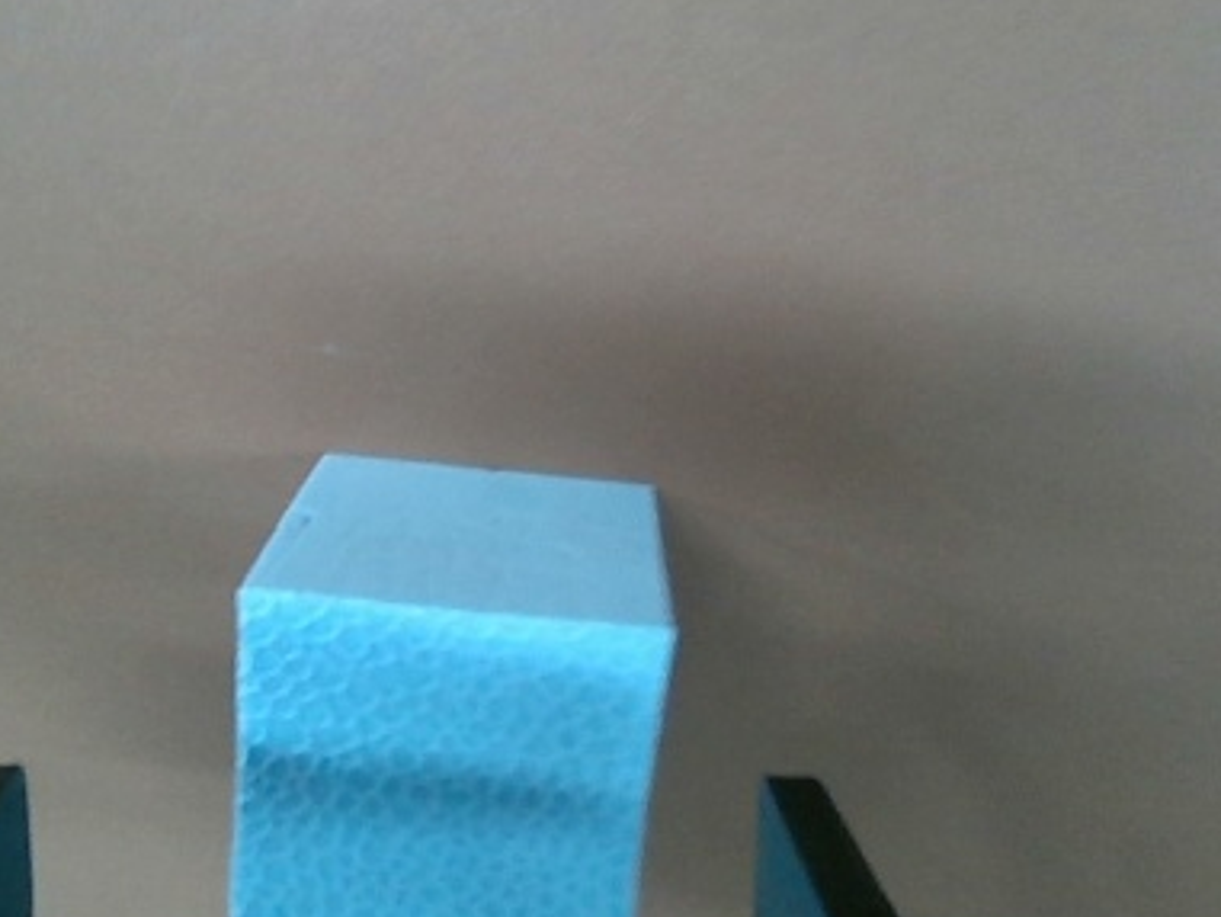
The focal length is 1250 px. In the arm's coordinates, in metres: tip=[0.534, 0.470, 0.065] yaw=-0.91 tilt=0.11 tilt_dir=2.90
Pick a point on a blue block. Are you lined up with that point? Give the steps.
Blue block: at (453, 732)
Spot straight below the gripper: (404, 799)
Offset right in the picture ≈ 0.007 m
Offset up in the picture ≈ 0.009 m
Picture right, in the arm's axes = (cos(yaw), sin(yaw)) = (cos(-0.91), sin(-0.91)) = (0.614, -0.790)
Picture up, in the arm's axes = (-sin(yaw), cos(yaw)) = (0.790, 0.614)
Move = offset right · picture right + offset up · picture up = 0.007 · (0.614, -0.790) + 0.009 · (0.790, 0.614) = (0.011, 0.000) m
Target = tip + move = (0.534, 0.470) + (0.011, 0.000) = (0.545, 0.470) m
Distance to move = √(0.011² + 0.000²) = 0.011 m
Lined up (within 0.02 m)? 0.011 < 0.02, so yes
